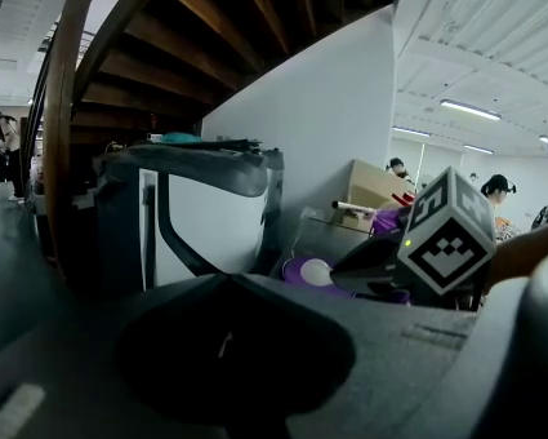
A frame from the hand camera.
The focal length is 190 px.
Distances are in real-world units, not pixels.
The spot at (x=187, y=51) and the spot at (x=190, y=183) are 99.2 cm apart.
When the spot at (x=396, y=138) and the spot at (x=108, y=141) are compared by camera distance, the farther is the spot at (x=396, y=138).
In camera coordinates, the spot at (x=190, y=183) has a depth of 50.2 cm.
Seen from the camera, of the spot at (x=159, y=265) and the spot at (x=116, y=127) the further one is the spot at (x=116, y=127).
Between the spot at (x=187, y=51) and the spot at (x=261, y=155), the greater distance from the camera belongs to the spot at (x=187, y=51).
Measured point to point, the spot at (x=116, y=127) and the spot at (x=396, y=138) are 558.4 cm apart.
